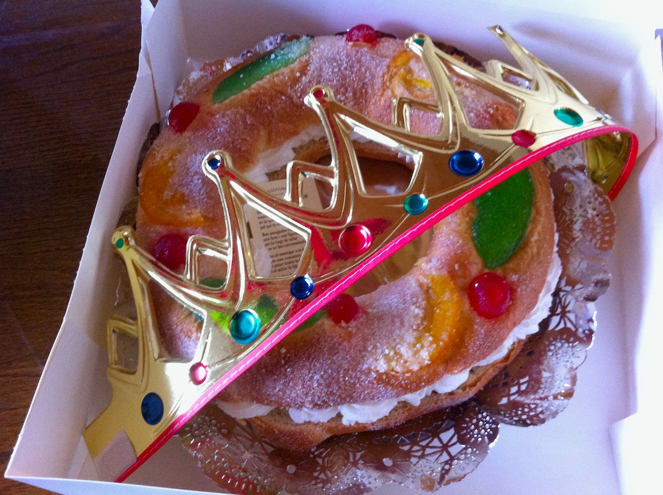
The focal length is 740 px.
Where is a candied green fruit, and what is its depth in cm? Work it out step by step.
Pixel: (503, 218)
Edge pixels: (485, 264), (525, 169)
Span in pixels = √((525 - 485)² + (264 - 169)²) = 103 px
Actual span ≈ 5.7 cm
Distance from the camera = focal length × actual span / span in pixels = 740 × 5.7 / 103 = 41.0 cm
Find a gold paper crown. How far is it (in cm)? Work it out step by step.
Pixel: (327, 233)
Edge pixels: (85, 436), (562, 78)
Span in pixels = √((562 - 85)² + (436 - 78)²) = 596 px
Actual span ≈ 30.1 cm
Distance from the camera = focal length × actual span / span in pixels = 740 × 30.1 / 596 = 37.4 cm
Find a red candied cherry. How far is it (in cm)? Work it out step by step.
Pixel: (490, 295)
Edge pixels: (483, 273), (496, 317)
Span in pixels = √((496 - 483)² + (317 - 273)²) = 46 px
Actual span ≈ 2.5 cm
Distance from the camera = focal length × actual span / span in pixels = 740 × 2.5 / 46 = 40.2 cm
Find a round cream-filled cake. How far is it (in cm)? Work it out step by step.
Pixel: (364, 324)
Edge pixels: (202, 69), (480, 387)
Span in pixels = √((480 - 202)² + (387 - 69)²) = 422 px
Actual span ≈ 23.4 cm
Distance from the camera = focal length × actual span / span in pixels = 740 × 23.4 / 422 = 41.0 cm
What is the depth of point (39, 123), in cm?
50.1
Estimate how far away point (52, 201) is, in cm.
48.0
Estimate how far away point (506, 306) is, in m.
0.395
